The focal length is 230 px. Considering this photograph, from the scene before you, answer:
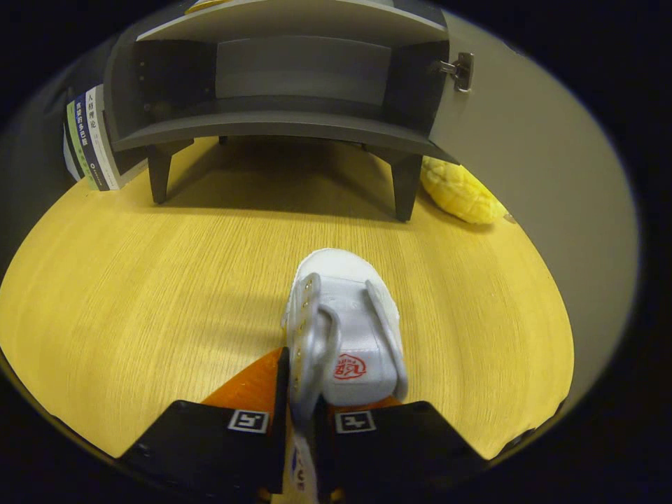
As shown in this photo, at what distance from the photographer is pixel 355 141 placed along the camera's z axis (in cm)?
19.1

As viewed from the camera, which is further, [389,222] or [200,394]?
[389,222]

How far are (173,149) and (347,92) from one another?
0.349 metres

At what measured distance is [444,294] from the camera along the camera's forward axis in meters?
0.226

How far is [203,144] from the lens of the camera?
0.390 metres

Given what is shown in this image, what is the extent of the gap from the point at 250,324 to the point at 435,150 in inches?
9.99

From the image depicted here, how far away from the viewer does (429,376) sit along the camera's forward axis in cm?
16.4

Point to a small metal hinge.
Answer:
(460, 69)

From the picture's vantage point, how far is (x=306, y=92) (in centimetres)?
34.7

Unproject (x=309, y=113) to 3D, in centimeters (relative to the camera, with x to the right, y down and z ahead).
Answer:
(-2.3, -17.7, 21.1)

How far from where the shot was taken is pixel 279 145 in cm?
40.4

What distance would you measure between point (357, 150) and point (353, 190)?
17.4 cm

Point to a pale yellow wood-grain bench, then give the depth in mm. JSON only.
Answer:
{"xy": [133, 280], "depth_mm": 172}

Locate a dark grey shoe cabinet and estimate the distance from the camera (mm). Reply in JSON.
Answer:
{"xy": [280, 127], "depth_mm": 178}

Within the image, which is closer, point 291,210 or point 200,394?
point 200,394

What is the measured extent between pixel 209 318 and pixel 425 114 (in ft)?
1.089

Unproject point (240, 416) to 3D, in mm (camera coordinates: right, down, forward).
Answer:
(-33, 71, 58)

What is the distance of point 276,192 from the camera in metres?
0.295

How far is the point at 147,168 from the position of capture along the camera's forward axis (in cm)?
31.2

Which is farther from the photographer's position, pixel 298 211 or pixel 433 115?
pixel 298 211

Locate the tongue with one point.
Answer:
[343,322]
